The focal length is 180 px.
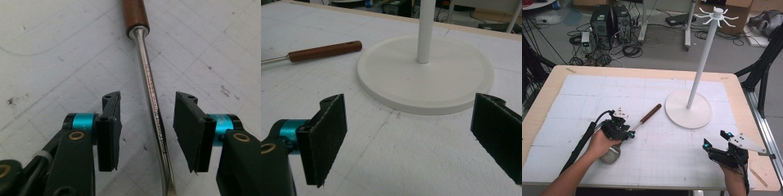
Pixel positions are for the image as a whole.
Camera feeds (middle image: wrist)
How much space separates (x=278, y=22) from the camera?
0.461 meters

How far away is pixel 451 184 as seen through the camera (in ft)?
0.490

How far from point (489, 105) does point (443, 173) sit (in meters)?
0.092

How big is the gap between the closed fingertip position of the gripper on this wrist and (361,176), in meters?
0.082

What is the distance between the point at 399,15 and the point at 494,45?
1461 millimetres

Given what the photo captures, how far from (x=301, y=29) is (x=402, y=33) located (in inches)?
9.54

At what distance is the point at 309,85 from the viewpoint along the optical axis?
254mm

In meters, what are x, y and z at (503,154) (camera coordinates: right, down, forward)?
(0.050, 0.025, 0.078)

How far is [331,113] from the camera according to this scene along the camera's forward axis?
84 millimetres

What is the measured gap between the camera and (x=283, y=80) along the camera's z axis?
264 millimetres

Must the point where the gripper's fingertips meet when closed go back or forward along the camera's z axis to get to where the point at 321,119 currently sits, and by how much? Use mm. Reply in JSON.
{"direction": "back", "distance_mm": 38}

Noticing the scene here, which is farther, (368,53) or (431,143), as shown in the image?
(368,53)

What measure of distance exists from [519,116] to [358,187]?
0.424 ft

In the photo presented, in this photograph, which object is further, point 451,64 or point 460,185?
point 451,64

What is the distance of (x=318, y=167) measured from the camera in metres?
0.070

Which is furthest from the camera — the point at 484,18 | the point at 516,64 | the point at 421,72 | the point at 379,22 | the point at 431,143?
the point at 484,18

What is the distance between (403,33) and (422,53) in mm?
141

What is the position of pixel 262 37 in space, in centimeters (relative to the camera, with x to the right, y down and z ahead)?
(-28.5, -13.3, 38.7)

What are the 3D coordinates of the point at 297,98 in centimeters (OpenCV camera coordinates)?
(-12.5, 0.1, 23.3)

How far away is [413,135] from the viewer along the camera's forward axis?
0.187 metres

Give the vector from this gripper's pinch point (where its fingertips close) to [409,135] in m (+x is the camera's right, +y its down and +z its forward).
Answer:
(0.010, 0.031, 0.073)

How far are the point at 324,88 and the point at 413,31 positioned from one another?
24.2 cm

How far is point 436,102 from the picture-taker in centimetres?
20.6

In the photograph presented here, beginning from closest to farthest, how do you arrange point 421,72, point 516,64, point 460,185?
point 460,185 < point 421,72 < point 516,64

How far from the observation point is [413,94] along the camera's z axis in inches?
8.56

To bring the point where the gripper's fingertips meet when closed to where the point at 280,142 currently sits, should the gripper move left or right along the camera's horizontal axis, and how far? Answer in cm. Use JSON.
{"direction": "left", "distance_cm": 4.9}

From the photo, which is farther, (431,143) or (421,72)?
(421,72)
